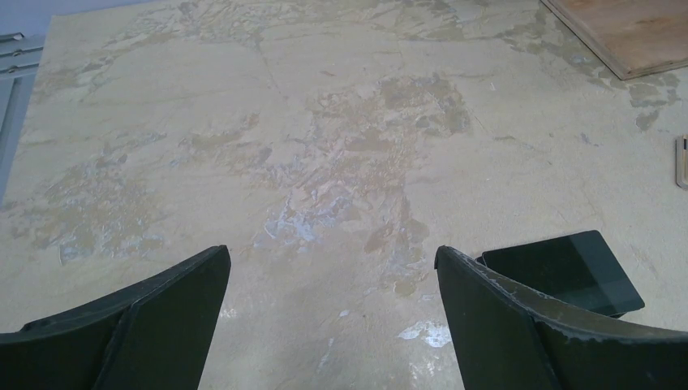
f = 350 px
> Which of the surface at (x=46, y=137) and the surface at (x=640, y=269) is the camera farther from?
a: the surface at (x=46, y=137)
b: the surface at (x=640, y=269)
a
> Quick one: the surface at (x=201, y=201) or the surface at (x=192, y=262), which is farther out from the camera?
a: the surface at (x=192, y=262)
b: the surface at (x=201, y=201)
b
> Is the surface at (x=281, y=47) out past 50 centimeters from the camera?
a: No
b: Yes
a
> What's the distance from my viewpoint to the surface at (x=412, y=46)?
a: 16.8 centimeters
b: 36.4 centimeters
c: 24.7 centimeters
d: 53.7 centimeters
b
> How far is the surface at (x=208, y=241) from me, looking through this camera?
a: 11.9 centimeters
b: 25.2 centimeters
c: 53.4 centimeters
b
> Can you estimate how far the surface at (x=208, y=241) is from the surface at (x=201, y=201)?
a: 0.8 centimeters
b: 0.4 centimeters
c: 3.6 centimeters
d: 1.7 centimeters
c
